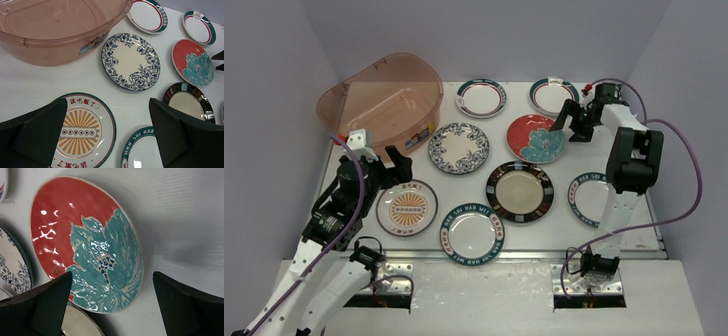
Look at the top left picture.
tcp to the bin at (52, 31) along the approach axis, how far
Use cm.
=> The forward offset of the bin at (52, 31) from the gripper's fingertips along the tool axis is 31.6 cm.
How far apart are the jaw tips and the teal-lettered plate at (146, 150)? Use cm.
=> Measured from the fingertips, the teal-lettered plate at (146, 150) is 31.9 cm away.
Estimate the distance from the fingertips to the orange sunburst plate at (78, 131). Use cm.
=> The distance from the fingertips to the orange sunburst plate at (78, 131) is 24.4 cm.
